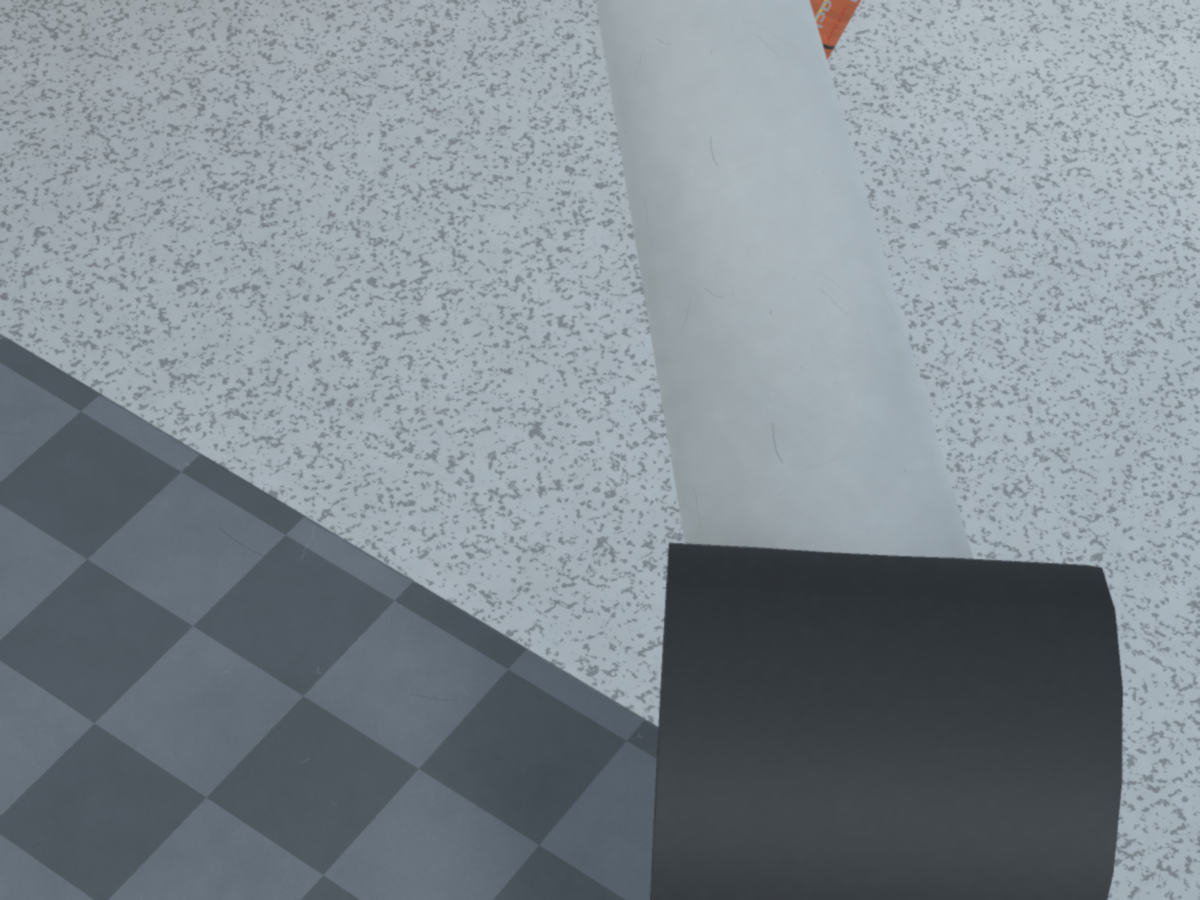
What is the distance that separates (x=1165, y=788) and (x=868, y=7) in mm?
698

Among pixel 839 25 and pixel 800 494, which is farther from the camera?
pixel 839 25

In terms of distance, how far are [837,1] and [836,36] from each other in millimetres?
16

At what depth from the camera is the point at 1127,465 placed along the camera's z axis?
5.108 ft

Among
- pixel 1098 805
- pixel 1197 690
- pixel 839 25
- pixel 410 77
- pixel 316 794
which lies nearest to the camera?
pixel 1098 805

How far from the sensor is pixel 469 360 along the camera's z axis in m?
1.606

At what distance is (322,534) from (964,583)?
39.5 centimetres

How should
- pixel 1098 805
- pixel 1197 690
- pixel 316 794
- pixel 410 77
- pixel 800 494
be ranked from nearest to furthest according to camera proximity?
pixel 1098 805 < pixel 800 494 < pixel 316 794 < pixel 1197 690 < pixel 410 77

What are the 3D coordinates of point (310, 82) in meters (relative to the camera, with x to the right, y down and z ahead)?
(-0.211, -0.267, 1.779)

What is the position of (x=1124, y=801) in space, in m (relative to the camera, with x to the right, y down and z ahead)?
(0.300, 0.201, 1.396)

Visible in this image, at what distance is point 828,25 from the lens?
77.3cm

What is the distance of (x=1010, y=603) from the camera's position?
343 millimetres

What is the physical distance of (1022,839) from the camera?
0.333 metres

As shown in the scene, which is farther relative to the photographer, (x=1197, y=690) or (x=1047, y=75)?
(x=1047, y=75)

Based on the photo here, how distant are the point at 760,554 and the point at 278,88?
57.86 inches

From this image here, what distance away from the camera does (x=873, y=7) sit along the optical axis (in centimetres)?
184.3

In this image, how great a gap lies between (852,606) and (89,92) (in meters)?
1.509

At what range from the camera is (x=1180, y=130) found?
176.0 centimetres

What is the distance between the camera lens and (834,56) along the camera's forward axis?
1806mm

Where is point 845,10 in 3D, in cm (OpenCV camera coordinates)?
(7.8, -13.9, 77.5)

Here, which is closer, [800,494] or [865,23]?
[800,494]

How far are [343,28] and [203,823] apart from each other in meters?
1.236

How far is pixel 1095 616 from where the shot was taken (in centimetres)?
34.2
